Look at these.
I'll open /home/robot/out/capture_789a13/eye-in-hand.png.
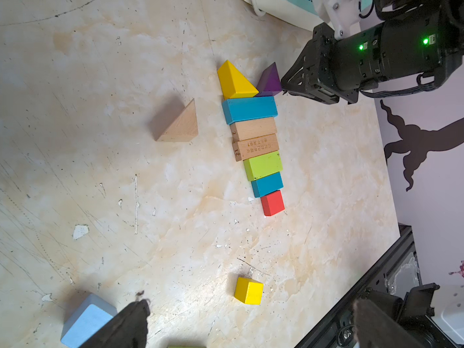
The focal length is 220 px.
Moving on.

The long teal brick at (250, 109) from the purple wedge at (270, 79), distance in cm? Roughly 5.5cm
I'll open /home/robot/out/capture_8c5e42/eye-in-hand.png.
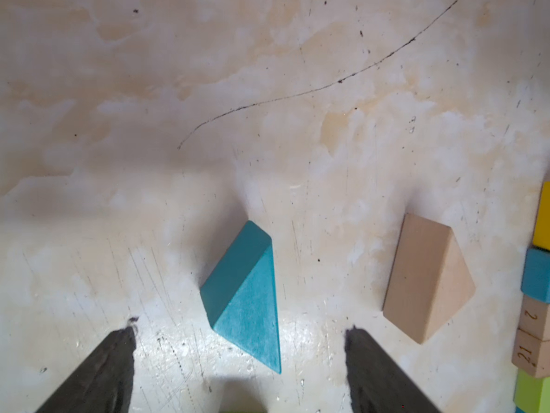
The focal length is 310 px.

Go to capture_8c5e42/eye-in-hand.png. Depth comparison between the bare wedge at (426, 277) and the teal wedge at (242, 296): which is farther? The bare wedge
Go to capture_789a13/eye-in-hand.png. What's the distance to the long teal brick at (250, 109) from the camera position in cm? Roughly 31.5cm
